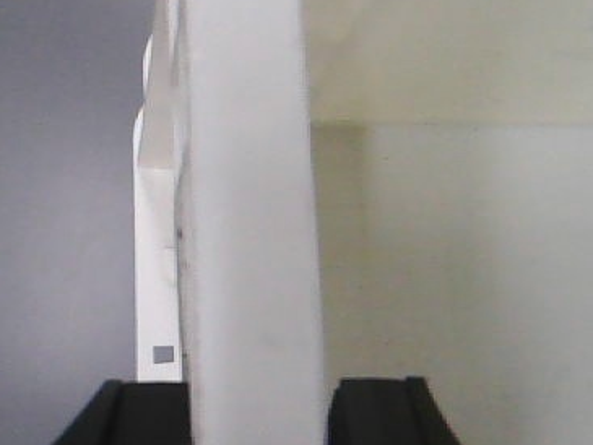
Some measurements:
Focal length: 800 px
How far away from the viewer does point <184, 223> sit? In mm, please.
Answer:
111
How far away from the viewer does point <171, 172> sit? In mm, please.
Answer:
577
How far away from the viewer does point <296, 18> sit? In mm, please.
Answer:
110
How far away from the viewer does point <121, 439> sit? In mm, please.
Answer:
98
How far away from the viewer does point <208, 33> sit? In mm, please.
Answer:
108
